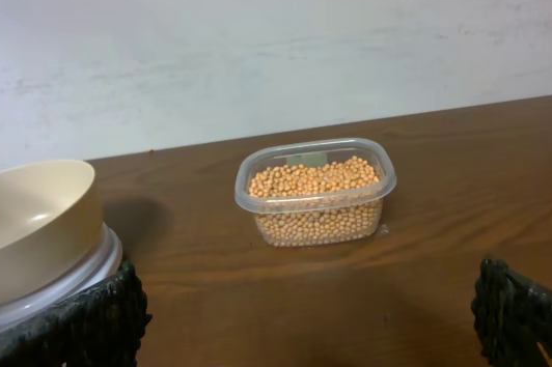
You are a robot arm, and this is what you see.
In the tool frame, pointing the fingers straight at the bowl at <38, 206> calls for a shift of 29.9cm left and 11.2cm down.
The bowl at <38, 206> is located 40.7cm from the end effector's fingertips.
